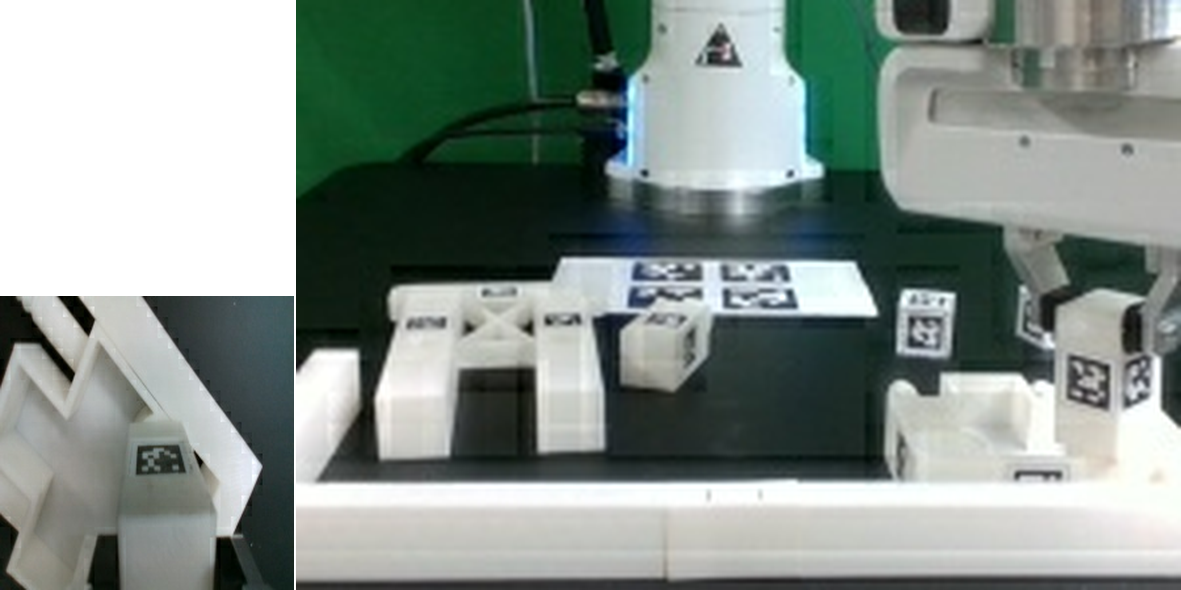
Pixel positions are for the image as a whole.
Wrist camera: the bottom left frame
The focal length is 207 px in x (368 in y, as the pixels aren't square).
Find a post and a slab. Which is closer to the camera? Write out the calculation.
Post: pixel (160, 493), depth: about 7.1 cm
Slab: pixel (53, 421), depth: about 14.4 cm
Compare the depths: 7.1 < 14.4
Closer to the camera: post
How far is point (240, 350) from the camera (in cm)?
14.8
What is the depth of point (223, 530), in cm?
13.3
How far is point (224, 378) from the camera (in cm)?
14.9
